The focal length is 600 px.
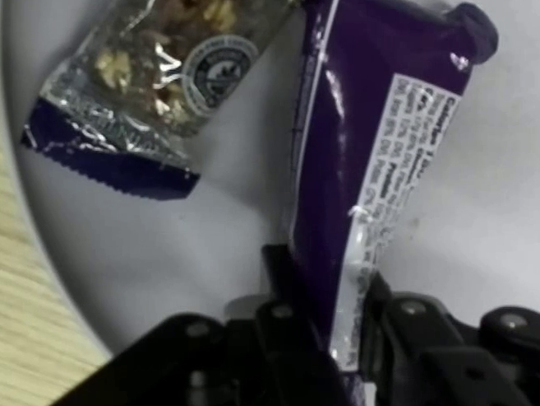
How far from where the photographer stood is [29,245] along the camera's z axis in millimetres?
173

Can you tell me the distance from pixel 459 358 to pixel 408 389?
1.5cm

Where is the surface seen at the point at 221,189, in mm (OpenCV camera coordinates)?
(-14, -4, 171)

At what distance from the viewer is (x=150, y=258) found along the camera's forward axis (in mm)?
172

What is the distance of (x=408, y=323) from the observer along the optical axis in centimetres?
12.5

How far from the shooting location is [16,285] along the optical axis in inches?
6.97

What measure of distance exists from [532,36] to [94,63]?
113 mm

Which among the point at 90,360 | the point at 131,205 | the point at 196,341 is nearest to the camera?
the point at 196,341

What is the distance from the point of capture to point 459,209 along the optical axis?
0.594 ft

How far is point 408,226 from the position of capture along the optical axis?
18.1 centimetres

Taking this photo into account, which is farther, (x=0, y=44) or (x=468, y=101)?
(x=468, y=101)

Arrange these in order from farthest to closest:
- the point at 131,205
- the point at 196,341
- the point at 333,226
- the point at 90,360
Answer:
the point at 90,360 → the point at 131,205 → the point at 333,226 → the point at 196,341

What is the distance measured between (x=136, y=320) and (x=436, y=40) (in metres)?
0.109

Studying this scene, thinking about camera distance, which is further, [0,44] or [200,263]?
[200,263]

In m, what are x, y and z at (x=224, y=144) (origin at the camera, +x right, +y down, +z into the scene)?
(-0.013, -0.016, 0.167)

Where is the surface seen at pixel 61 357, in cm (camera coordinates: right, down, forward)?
(-6.8, 5.0, 18.7)

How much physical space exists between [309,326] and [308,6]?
0.232 feet

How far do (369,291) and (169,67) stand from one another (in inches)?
2.81

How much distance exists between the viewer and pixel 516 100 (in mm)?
172

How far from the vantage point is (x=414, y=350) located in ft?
0.377

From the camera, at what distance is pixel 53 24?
0.483 feet

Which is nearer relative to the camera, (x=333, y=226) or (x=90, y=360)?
(x=333, y=226)

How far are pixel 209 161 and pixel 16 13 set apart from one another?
62 mm
